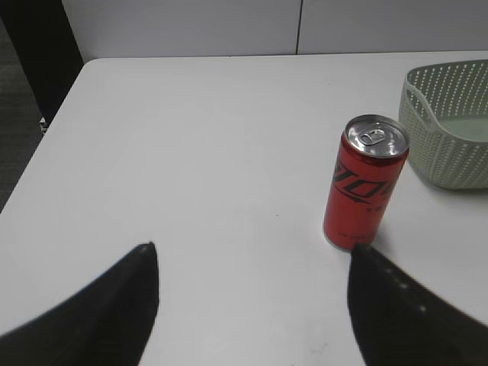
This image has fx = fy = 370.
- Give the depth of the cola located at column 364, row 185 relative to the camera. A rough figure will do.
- 33cm
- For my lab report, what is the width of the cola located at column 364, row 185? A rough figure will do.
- 5cm
